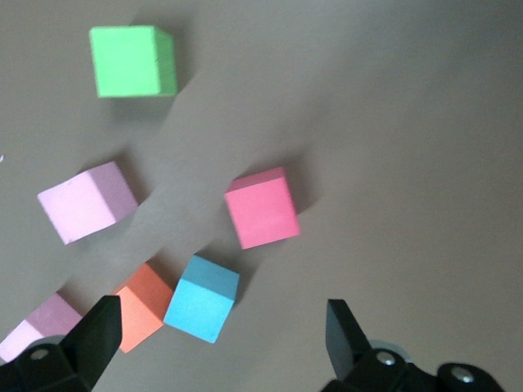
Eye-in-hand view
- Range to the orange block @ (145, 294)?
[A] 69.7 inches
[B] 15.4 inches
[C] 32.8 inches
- B
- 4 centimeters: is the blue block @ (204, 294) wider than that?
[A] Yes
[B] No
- A
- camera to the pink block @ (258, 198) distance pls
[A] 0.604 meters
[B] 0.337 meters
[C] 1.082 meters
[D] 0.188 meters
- B
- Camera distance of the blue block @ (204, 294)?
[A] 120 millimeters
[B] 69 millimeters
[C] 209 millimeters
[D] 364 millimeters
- D
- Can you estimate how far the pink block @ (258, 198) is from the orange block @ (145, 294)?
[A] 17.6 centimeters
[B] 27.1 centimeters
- A
